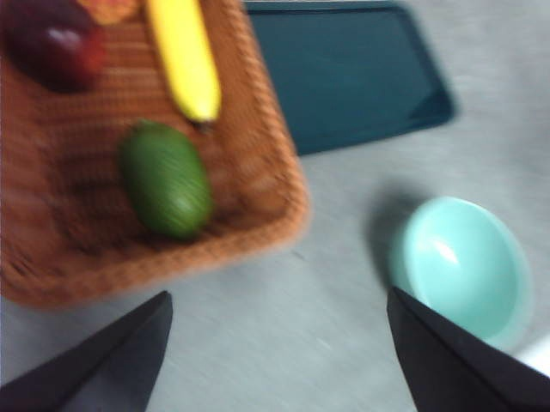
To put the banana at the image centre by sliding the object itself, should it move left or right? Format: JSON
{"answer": "right"}
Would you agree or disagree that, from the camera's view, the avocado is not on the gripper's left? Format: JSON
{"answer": "disagree"}
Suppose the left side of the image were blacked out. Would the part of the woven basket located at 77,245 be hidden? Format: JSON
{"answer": "yes"}
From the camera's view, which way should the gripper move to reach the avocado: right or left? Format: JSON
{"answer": "left"}
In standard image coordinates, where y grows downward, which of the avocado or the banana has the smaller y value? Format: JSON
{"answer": "the banana"}
